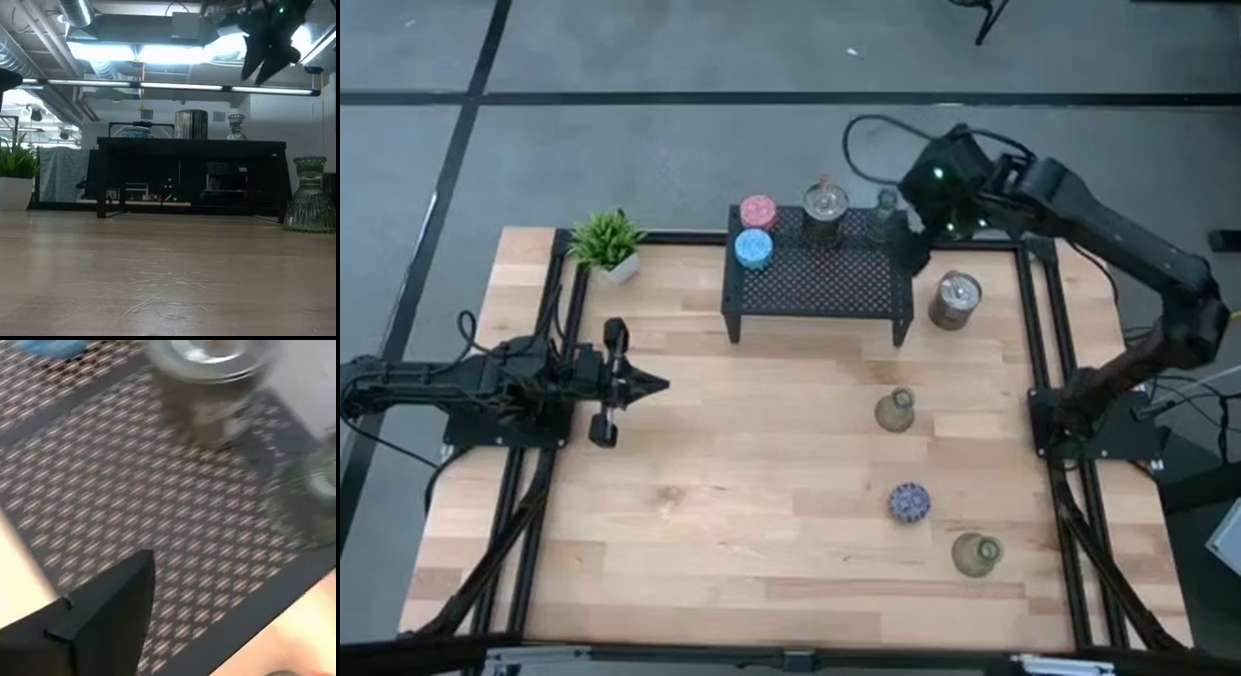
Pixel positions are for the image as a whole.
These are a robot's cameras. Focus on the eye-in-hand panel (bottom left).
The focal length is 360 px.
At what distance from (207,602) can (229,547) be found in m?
0.040

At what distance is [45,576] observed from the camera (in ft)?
0.821

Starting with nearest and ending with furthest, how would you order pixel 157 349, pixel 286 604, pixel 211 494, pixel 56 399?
pixel 157 349 < pixel 286 604 < pixel 211 494 < pixel 56 399

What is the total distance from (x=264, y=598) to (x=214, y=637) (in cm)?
4.2

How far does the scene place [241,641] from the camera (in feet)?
0.758

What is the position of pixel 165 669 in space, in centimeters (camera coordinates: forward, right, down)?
(23.0, -0.1, 10.2)

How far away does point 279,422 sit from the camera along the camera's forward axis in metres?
0.271

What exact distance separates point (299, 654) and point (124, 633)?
0.326m

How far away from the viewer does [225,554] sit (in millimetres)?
247

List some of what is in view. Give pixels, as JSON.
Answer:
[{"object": "glass holder", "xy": [335, 475]}]

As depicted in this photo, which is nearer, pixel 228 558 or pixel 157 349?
pixel 157 349

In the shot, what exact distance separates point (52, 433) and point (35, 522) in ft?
0.215

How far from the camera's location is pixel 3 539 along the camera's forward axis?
0.399 metres

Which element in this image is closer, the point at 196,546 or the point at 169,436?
the point at 196,546

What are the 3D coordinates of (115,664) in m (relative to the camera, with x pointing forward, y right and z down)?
(0.079, -0.011, 0.033)

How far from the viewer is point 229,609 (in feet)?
0.778

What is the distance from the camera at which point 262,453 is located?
265mm

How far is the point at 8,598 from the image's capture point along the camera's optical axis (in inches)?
15.06
